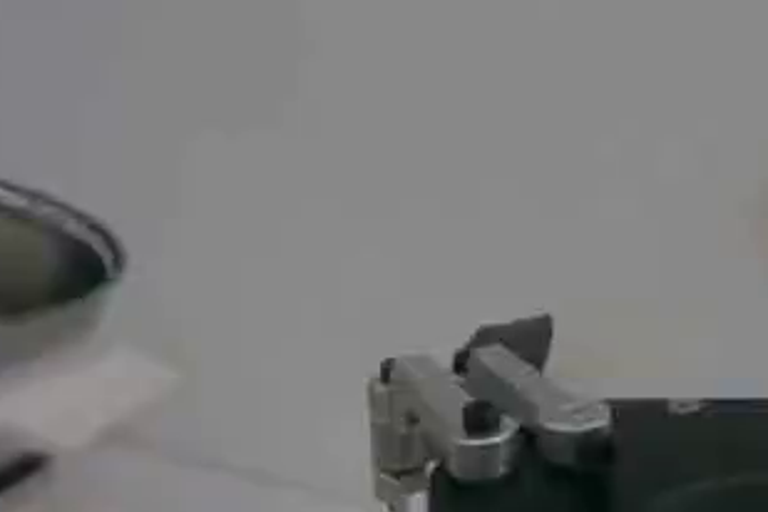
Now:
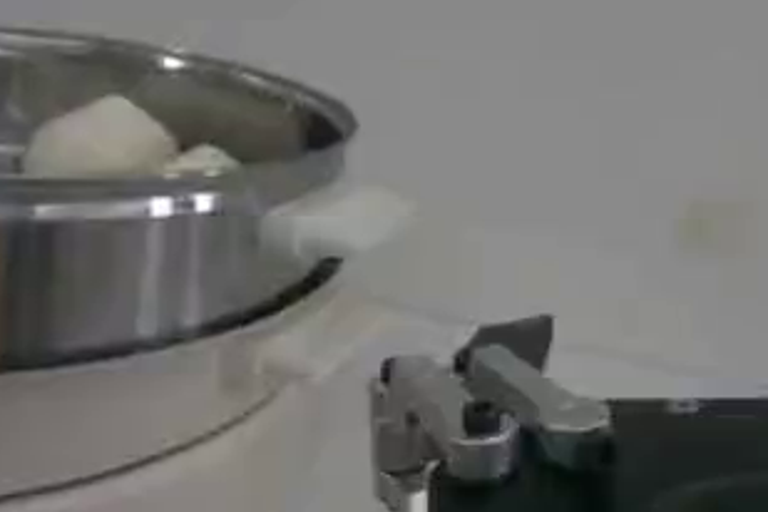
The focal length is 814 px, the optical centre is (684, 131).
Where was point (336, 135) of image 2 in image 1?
[101, 274]
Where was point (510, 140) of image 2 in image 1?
[348, 272]
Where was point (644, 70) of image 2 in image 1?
[505, 206]
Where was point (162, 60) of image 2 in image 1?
out of view
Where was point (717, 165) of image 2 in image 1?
[575, 314]
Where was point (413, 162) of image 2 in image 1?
[233, 289]
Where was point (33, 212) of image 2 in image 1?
out of view
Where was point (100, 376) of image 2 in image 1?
out of view
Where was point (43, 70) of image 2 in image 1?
out of view
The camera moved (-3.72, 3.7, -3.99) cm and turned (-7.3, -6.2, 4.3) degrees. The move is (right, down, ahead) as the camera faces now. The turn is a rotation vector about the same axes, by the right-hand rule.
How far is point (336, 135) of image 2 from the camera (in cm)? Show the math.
Same point in image 1: (101, 274)
Lens distortion: too large to triangulate
Depth ≈ 46.8 cm
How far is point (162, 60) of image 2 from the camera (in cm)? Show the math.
Same point in image 1: out of view, so can't triangulate
Depth ≈ 51.4 cm
